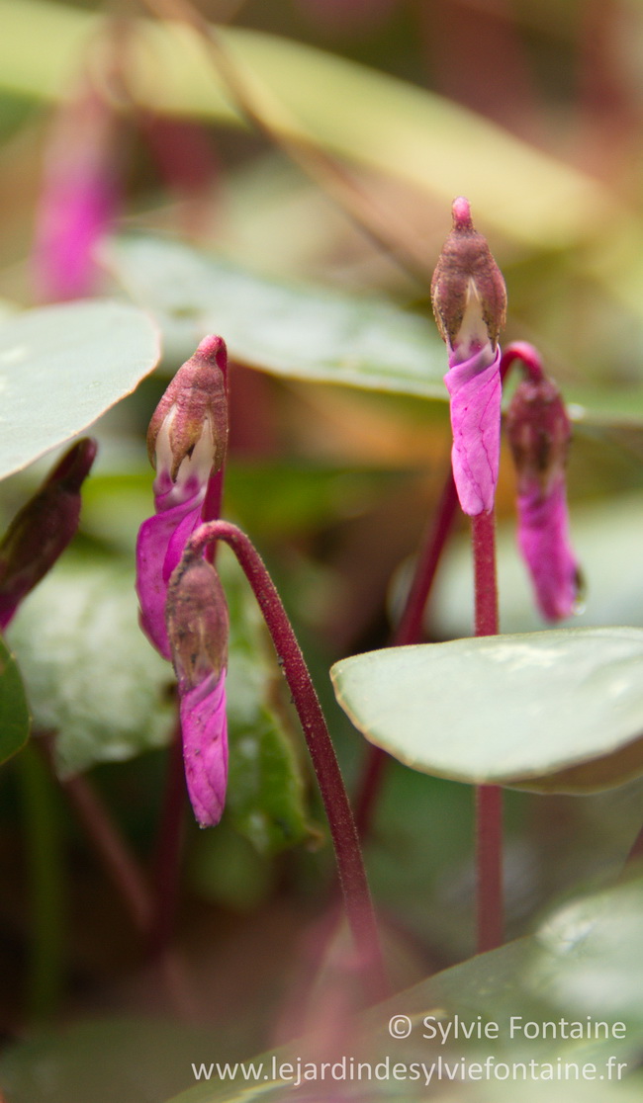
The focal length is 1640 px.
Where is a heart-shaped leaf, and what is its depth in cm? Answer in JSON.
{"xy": [280, 320], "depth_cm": 12.4}
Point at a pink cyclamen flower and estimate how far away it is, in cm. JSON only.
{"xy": [180, 475], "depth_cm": 8.7}
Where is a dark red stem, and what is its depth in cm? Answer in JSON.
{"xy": [176, 772], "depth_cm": 10.4}
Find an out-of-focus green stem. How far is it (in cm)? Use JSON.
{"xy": [42, 883], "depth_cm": 11.3}
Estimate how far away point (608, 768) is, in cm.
8.0
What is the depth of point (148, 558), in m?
0.088
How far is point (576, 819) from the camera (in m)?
0.125
